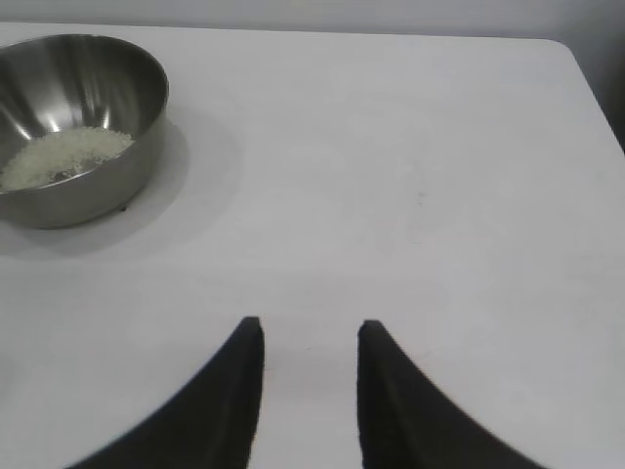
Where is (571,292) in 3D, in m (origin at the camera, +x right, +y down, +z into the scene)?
(0.195, 0.053, 0.385)

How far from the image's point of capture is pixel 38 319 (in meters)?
0.372

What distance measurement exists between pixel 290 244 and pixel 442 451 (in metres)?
0.349

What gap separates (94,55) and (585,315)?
1.559ft

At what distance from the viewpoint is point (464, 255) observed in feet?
1.338

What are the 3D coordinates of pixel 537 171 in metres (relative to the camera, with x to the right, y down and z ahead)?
(0.207, -0.049, 0.471)

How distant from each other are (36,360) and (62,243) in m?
0.104

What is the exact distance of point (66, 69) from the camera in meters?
0.481

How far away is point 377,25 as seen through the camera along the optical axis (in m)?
0.669

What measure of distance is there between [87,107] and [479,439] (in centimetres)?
50.7

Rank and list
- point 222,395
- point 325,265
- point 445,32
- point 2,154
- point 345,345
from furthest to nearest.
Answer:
1. point 445,32
2. point 2,154
3. point 325,265
4. point 345,345
5. point 222,395

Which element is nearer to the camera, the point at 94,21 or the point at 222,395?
the point at 222,395

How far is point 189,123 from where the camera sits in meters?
0.521

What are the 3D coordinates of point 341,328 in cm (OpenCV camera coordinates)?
(1.9, 7.7, 36.5)

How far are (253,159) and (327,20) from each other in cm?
29.0

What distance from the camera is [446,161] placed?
1.576 ft

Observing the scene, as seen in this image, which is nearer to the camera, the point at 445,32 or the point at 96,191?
the point at 96,191

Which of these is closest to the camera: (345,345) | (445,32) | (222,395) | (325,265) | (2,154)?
(222,395)

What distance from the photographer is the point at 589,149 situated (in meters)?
0.490

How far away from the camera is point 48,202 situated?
36.1 cm

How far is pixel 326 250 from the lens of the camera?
0.412 meters

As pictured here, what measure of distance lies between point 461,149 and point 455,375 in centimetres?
23.6

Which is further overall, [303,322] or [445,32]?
[445,32]
